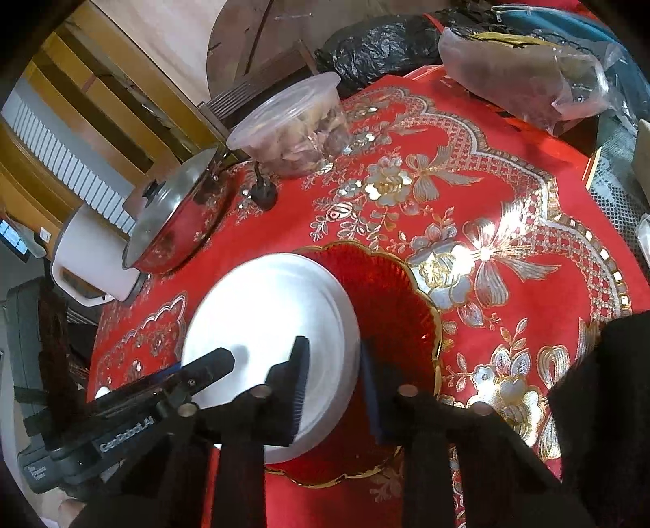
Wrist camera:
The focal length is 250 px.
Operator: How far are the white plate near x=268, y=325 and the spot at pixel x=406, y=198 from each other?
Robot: 14.8 centimetres
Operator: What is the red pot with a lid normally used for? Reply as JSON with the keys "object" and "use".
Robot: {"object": "red pot with a lid", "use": "cooking food"}
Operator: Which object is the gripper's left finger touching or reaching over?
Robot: the white plate
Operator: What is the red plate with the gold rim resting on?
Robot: a red patterned tablecloth
